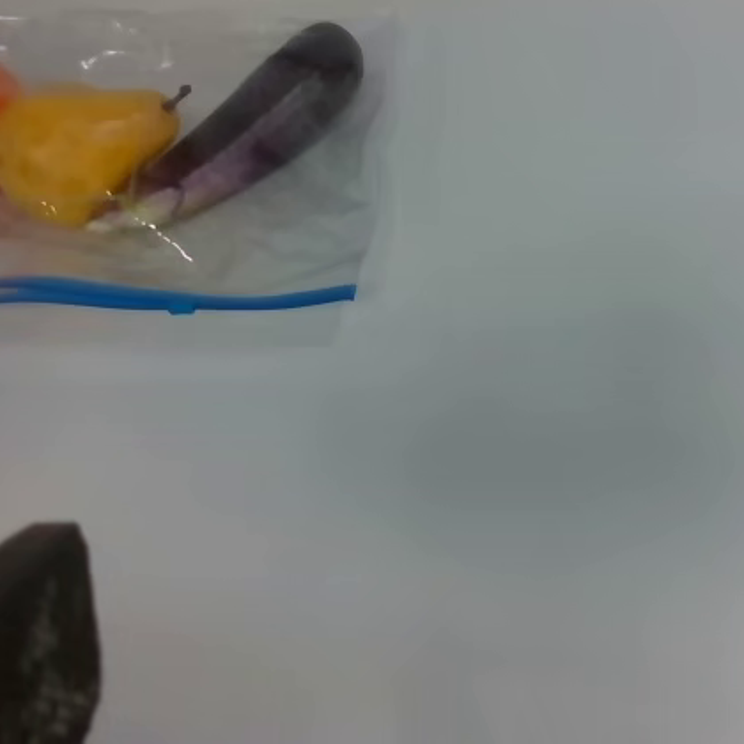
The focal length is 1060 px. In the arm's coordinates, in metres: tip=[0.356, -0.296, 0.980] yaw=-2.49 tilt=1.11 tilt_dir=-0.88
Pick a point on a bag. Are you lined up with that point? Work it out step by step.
Bag: pixel (303, 220)
Going straight down, the gripper lands: below the image
Offset right in the image ≈ -0.109 m
Offset up in the image ≈ 0.342 m
Image right, in the arm's axes = (cos(yaw), sin(yaw)) = (cos(-2.49), sin(-2.49)) = (-0.795, -0.606)
Image up, in the arm's axes = (-sin(yaw), cos(yaw)) = (0.606, -0.795)
Move = offset right × image right + offset up × image up = -0.109 × (-0.795, -0.606) + 0.342 × (0.606, -0.795) = (0.294, -0.206) m
Target = tip + move = (0.356, -0.296) + (0.294, -0.206) = (0.650, -0.502) m
Length of the move = √(0.294² + (-0.206)²) = 0.359 m
Lined up (within 0.02 m)? 0.359 ≥ 0.02, so no
